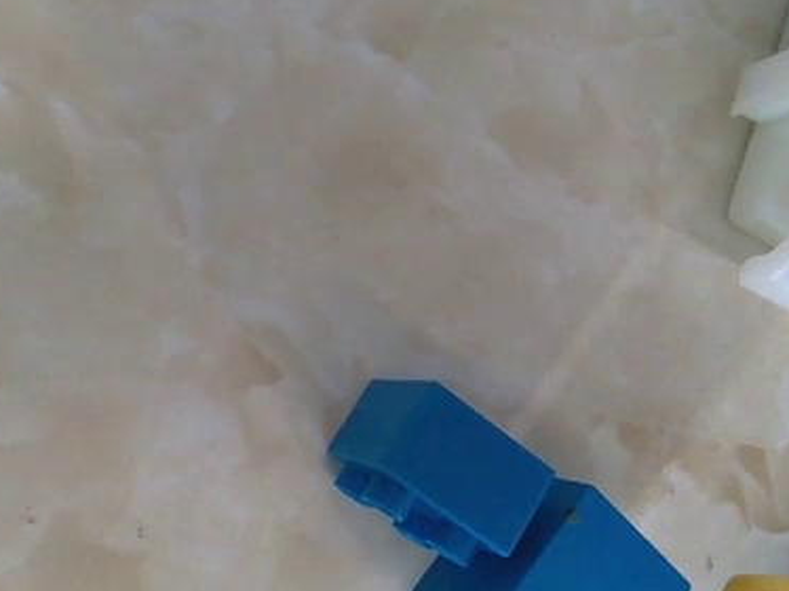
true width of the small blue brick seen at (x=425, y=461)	41 mm
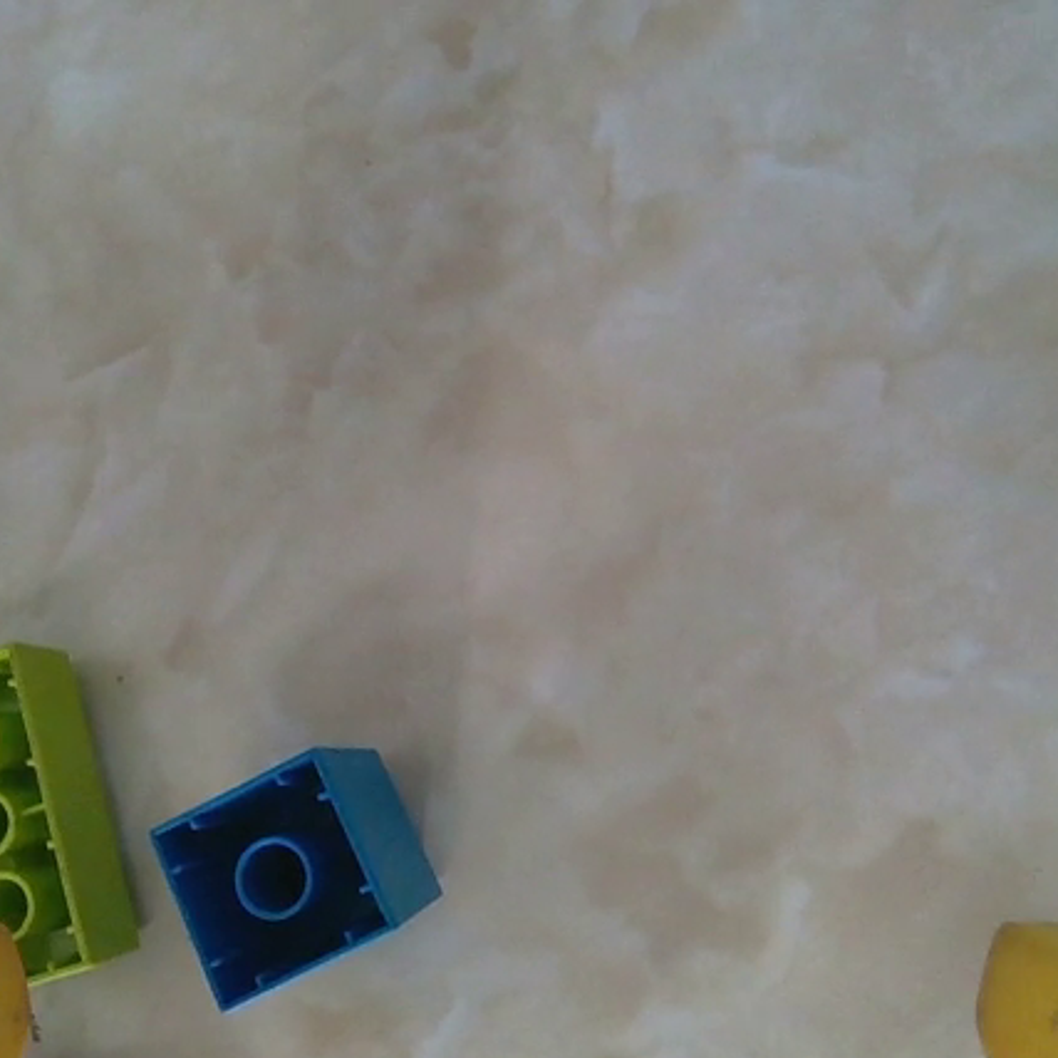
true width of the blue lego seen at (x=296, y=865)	31 mm
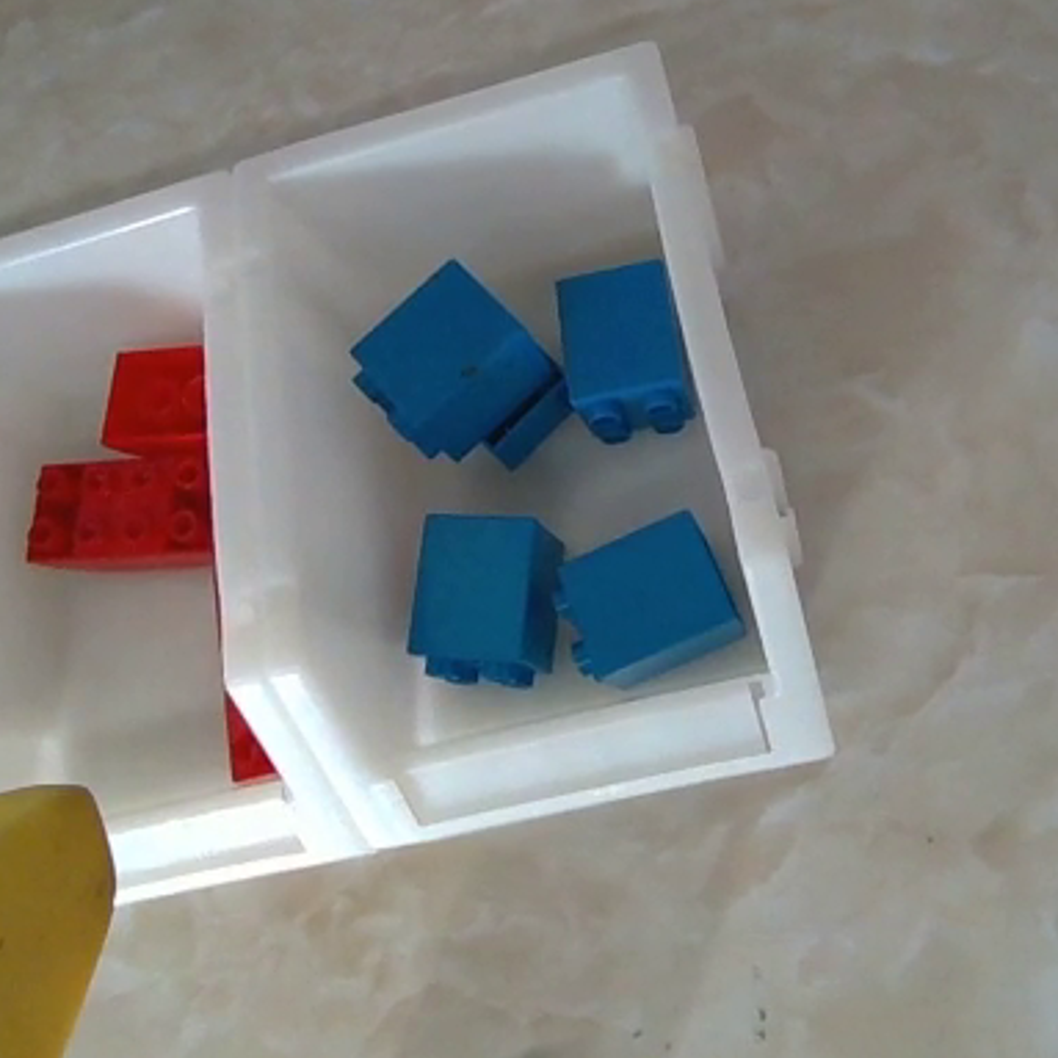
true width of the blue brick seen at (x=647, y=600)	39 mm
